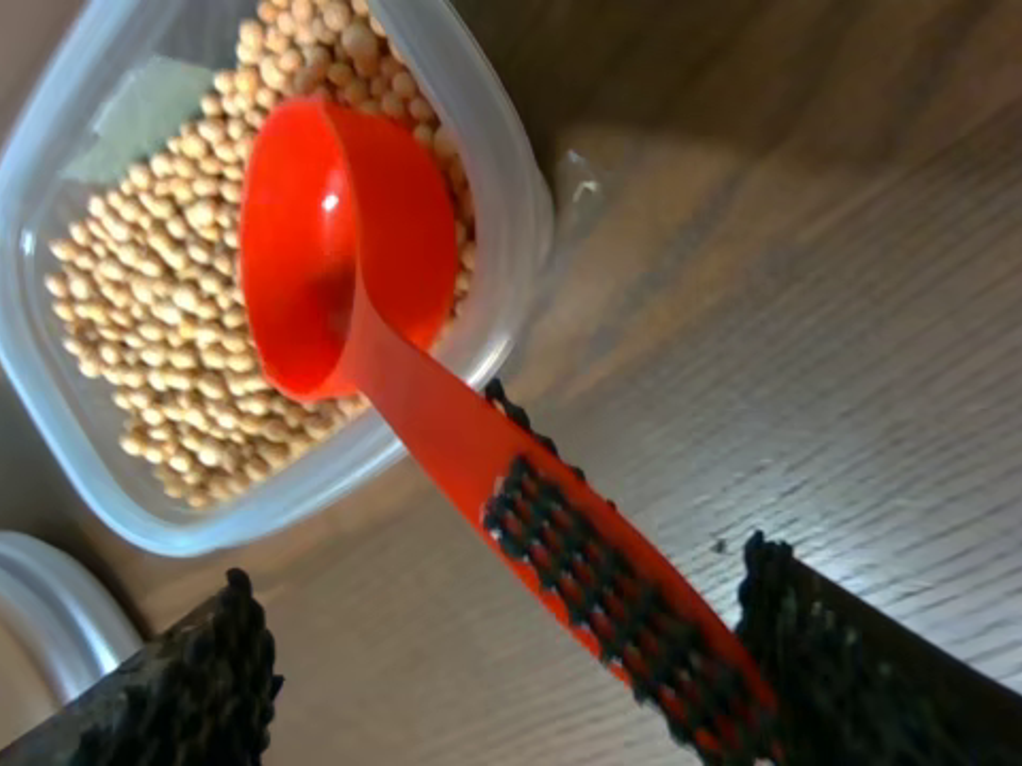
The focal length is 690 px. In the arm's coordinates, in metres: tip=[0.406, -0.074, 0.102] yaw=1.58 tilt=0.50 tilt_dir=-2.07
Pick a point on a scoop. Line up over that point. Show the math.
Scoop: at (339, 264)
Going straight down, the gripper lands at: (656, 433)
Offset right in the picture ≈ -0.065 m
Offset up in the picture ≈ 0.047 m
Picture right, in the arm's axes = (cos(yaw), sin(yaw)) = (cos(1.58), sin(1.58)) = (-0.009, 1.000)
Picture up, in the arm's axes = (-sin(yaw), cos(yaw)) = (-1.000, -0.009)
Move = offset right × picture right + offset up × picture up = -0.065 × (-0.009, 1.000) + 0.047 × (-1.000, -0.009) = (-0.046, -0.065) m
Goal = tip + move = (0.406, -0.074) + (-0.046, -0.065) = (0.360, -0.139) m
Distance to move = √((-0.046)² + (-0.065)²) = 0.080 m
Lined up before the move (within 0.02 m)? 0.080 ≥ 0.02, so no
